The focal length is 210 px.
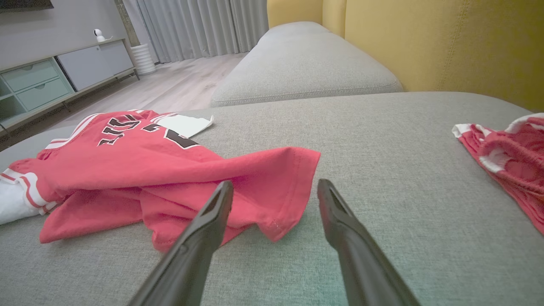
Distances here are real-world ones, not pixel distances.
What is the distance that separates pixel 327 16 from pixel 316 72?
1.715 m

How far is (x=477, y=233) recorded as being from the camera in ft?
0.472

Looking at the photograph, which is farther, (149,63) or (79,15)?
(149,63)

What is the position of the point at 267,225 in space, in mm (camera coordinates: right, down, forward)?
(-3, 38, 144)

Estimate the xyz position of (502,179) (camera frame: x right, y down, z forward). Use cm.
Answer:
(19.5, 0.8, 16.8)

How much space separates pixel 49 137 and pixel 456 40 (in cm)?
89.3

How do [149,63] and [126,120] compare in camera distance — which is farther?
[149,63]

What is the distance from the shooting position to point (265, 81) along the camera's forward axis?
589mm

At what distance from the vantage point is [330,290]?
13.0 cm

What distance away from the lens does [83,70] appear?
187.1 cm

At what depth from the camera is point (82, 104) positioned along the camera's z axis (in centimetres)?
204.2

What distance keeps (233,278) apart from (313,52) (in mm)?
828

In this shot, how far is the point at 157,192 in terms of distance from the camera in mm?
170

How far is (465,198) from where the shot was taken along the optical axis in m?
0.167

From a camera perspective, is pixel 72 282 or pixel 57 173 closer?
pixel 72 282

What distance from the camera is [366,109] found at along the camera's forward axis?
1.024 ft

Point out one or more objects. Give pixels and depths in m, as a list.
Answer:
- jersey [170, 170]: 0.162 m
- yellow backrest [446, 47]: 0.438 m

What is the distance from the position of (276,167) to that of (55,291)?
0.193m
